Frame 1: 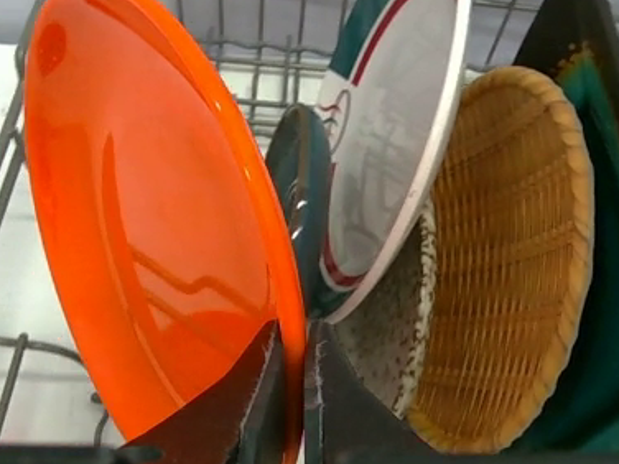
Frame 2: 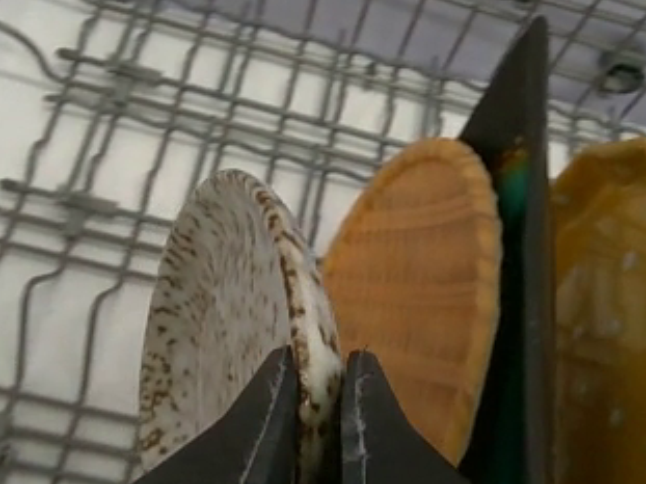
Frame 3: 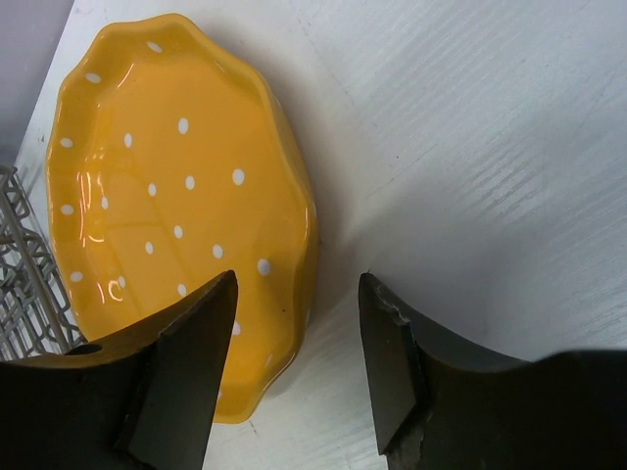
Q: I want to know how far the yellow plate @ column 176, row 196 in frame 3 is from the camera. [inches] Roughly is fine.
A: Roughly 8 in.
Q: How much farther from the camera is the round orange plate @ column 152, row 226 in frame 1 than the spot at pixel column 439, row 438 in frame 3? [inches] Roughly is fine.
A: 5 in.
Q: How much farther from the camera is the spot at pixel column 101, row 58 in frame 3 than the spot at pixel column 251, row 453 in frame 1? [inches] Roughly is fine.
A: 4 in.
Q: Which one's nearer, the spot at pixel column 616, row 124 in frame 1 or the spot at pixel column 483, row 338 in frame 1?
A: The spot at pixel column 616, row 124 in frame 1.
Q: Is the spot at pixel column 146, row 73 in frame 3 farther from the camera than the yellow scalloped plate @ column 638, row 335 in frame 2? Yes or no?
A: No.
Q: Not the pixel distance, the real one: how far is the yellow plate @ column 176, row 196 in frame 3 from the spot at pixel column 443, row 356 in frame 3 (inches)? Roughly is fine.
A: Roughly 6 in.
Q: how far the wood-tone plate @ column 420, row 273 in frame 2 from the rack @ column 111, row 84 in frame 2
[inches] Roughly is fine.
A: Roughly 9 in.
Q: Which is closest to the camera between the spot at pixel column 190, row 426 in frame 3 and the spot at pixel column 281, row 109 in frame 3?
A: The spot at pixel column 190, row 426 in frame 3.
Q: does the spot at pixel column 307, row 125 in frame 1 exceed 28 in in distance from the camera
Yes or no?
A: No.
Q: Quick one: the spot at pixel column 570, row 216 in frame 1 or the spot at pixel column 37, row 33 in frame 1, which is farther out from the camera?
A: The spot at pixel column 570, row 216 in frame 1.
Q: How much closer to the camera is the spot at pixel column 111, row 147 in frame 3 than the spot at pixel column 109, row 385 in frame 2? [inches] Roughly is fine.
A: 6 in.
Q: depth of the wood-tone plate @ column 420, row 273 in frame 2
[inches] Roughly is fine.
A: Roughly 12 in.
